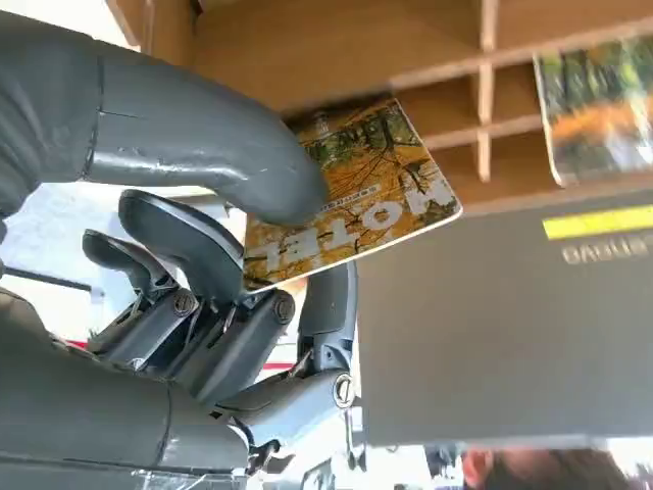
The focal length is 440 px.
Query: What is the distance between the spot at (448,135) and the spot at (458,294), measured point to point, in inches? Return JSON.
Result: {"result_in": 7.3}
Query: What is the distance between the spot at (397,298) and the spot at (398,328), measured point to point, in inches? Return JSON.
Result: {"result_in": 0.9}
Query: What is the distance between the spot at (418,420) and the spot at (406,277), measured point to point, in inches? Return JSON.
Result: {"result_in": 4.1}
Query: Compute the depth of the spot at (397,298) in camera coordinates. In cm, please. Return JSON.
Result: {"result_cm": 32.8}
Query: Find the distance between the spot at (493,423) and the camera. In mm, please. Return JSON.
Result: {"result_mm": 262}
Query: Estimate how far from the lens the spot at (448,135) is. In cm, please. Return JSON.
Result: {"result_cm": 15.3}
